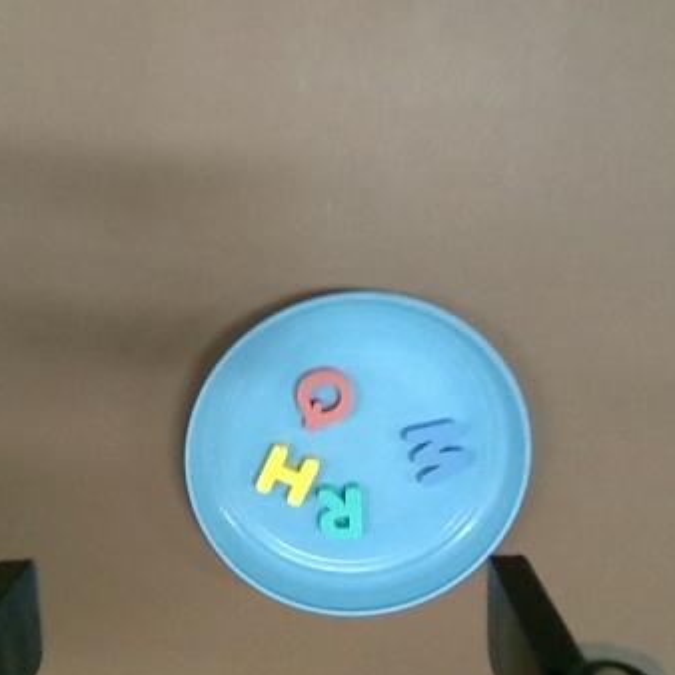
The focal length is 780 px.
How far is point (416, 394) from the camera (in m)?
0.452
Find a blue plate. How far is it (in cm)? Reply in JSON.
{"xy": [358, 432], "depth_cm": 45.5}
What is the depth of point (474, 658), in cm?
49.3
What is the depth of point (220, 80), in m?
0.416
